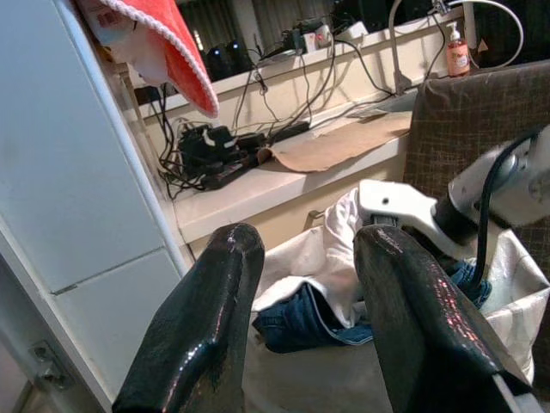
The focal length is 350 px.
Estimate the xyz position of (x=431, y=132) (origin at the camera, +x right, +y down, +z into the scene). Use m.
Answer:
(0.292, -0.148, 0.646)

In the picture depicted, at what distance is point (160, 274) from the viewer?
1.208ft

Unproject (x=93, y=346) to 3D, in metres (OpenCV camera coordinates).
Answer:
(-0.191, 0.140, 0.359)

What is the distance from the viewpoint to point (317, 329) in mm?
310

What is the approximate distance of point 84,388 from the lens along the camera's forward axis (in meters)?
0.360

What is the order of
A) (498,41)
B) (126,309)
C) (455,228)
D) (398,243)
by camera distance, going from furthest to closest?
(498,41) → (126,309) → (455,228) → (398,243)

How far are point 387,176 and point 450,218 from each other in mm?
483

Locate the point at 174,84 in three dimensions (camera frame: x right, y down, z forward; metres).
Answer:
(-0.141, -0.175, 0.473)

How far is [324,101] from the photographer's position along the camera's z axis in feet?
3.711

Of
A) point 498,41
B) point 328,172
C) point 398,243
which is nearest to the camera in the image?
point 398,243

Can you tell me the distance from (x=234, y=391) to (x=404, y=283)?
0.041m

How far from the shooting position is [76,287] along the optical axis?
34.1 centimetres

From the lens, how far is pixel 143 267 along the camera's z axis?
0.360 meters

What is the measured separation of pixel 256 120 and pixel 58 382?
881 millimetres

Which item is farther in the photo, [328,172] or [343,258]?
[328,172]

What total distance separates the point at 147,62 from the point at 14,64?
0.514ft

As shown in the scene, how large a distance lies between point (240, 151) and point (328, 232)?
1.722ft

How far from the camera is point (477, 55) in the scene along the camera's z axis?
100.8 centimetres

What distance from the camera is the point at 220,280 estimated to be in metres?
0.068

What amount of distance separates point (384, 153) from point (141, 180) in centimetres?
53.0

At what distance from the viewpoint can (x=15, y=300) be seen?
32.0cm

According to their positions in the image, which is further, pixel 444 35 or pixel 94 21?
pixel 444 35

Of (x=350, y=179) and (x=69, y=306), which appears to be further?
(x=350, y=179)
